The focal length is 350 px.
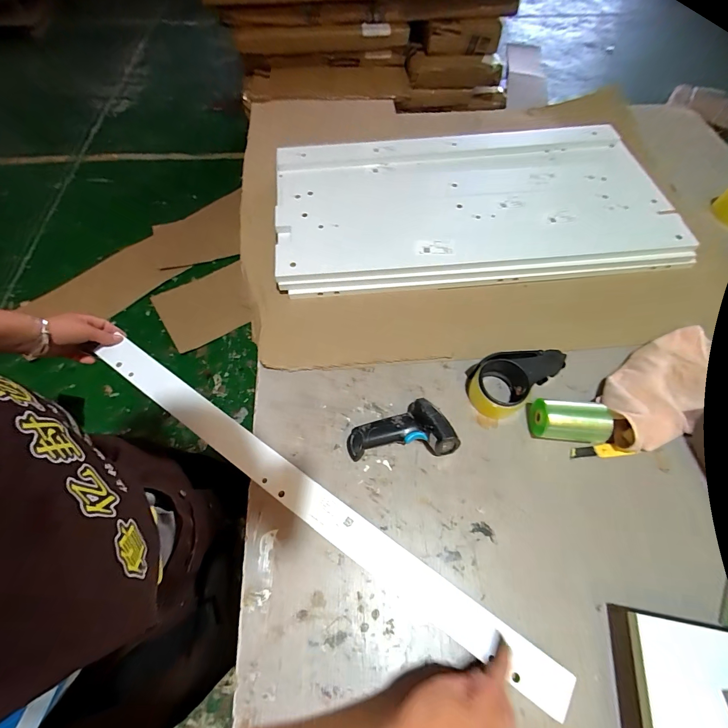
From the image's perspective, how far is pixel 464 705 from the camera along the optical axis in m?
0.352

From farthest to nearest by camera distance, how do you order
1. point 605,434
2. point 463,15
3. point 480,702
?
1. point 463,15
2. point 605,434
3. point 480,702

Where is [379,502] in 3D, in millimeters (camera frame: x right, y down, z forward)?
(21, 197, 497)

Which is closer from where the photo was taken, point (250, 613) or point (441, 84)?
point (250, 613)

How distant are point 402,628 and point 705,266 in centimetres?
83.8

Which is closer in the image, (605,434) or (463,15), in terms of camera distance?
(605,434)

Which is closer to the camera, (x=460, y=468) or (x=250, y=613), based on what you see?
(x=250, y=613)

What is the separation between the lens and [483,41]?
1719 millimetres

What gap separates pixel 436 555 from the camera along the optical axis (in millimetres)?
468

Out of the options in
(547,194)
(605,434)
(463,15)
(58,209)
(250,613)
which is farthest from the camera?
(58,209)

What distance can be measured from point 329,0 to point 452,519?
2.063m

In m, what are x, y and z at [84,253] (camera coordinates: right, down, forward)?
(-1.323, -0.522, 1.659)

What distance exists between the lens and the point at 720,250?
0.704 meters

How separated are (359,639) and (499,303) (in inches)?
22.53

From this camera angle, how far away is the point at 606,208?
0.713m

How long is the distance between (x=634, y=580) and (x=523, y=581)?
139 millimetres

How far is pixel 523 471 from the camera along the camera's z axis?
52.2cm

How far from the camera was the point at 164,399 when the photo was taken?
1.763 ft

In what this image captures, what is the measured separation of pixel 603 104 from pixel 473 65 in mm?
1032

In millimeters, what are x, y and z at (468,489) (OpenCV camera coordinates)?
(151, 182, 509)

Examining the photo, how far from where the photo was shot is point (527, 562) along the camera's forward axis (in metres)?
0.464

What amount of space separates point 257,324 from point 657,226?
2.615 ft

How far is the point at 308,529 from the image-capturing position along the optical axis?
18.66 inches
